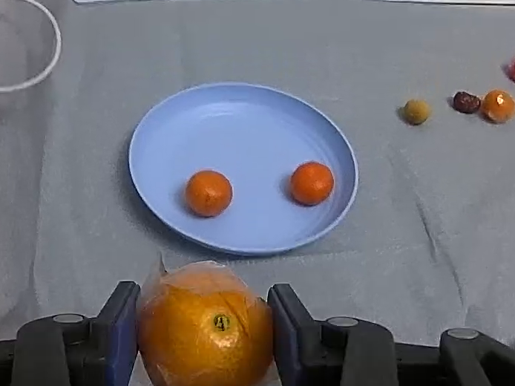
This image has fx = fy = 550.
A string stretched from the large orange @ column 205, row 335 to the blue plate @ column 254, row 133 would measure 0.411 meters.
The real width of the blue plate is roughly 0.201 meters.
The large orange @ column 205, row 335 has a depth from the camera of 0.118 meters.
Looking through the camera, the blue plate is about 0.522 meters away.
